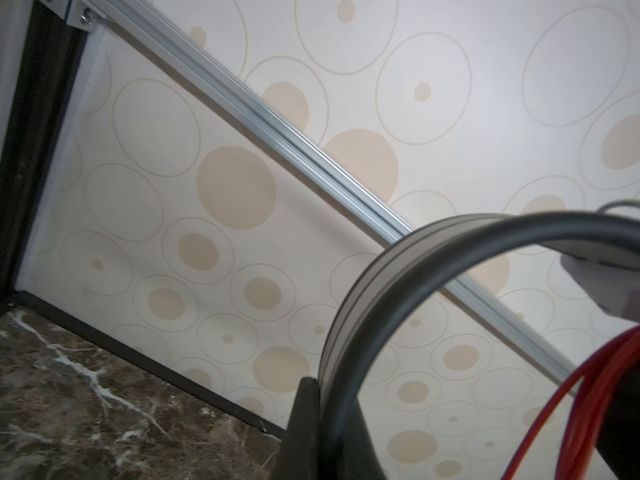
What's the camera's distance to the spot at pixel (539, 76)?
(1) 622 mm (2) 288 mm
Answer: 2
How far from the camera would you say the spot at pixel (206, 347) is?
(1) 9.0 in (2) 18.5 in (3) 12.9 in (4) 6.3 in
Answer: 2
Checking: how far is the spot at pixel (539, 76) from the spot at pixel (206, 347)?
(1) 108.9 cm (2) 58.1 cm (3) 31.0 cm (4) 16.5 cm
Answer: 2
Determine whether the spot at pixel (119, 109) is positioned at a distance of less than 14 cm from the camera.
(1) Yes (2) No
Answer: 2
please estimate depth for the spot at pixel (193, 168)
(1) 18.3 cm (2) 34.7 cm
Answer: 2
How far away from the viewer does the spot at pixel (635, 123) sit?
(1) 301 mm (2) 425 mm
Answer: 1
